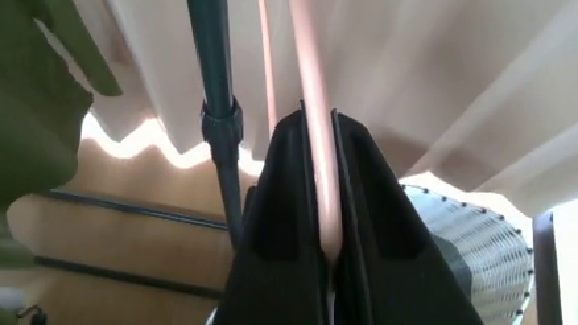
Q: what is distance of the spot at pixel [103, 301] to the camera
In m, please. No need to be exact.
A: 1.00 metres
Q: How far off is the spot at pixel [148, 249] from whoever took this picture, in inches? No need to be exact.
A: 41 inches
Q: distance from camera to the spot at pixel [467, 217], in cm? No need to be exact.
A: 78 centimetres
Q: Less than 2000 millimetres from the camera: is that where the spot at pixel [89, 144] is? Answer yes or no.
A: Yes
